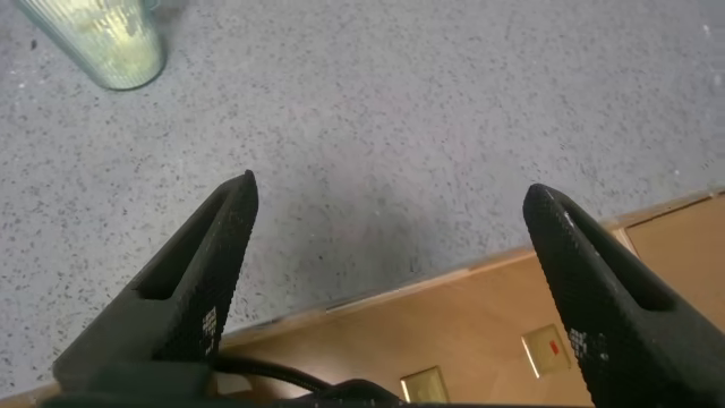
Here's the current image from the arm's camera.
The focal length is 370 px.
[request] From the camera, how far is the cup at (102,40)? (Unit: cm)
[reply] About 27.5 cm.
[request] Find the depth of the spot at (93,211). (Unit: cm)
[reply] Its depth is about 29.3 cm.
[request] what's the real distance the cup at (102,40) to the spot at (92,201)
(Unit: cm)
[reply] It comes to 12.5 cm.
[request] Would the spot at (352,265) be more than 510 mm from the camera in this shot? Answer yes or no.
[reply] No.
